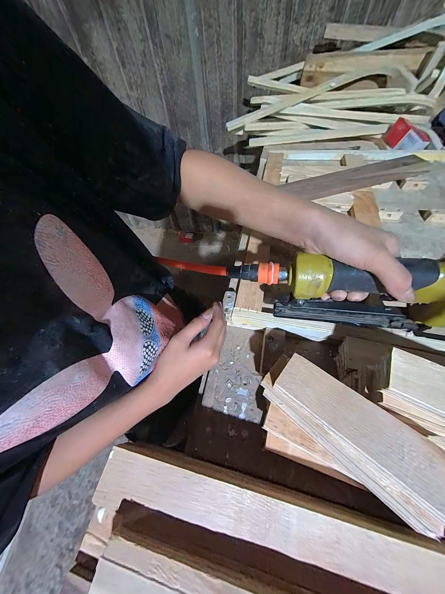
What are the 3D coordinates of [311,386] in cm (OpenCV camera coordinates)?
(10.5, 10.6, 22.3)

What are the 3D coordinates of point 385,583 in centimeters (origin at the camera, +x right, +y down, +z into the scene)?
(14.7, 25.9, 17.1)

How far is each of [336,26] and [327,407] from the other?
3.984ft

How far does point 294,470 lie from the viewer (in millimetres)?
258

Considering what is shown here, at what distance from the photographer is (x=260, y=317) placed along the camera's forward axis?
33.0 centimetres

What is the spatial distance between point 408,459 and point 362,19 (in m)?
1.332

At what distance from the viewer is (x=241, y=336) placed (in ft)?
1.182

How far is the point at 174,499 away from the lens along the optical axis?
7.97 inches

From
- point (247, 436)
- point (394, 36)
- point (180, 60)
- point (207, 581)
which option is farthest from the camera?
point (180, 60)

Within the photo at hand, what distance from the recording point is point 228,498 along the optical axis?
0.202 meters

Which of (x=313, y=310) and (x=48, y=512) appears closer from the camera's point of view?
(x=313, y=310)

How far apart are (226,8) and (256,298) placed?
4.076 ft

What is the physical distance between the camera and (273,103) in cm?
76.9

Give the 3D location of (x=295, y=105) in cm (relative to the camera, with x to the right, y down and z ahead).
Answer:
(28.9, -75.8, 74.6)

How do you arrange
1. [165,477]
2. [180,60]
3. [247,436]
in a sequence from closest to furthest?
[165,477] → [247,436] → [180,60]

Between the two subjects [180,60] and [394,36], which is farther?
[180,60]

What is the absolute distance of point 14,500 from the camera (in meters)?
0.179

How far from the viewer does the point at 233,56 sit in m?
0.859

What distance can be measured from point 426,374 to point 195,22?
139.0cm

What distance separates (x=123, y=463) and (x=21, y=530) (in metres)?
1.177

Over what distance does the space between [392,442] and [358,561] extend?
4.45 inches

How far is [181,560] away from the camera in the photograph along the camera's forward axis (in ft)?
0.562

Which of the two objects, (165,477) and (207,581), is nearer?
(207,581)
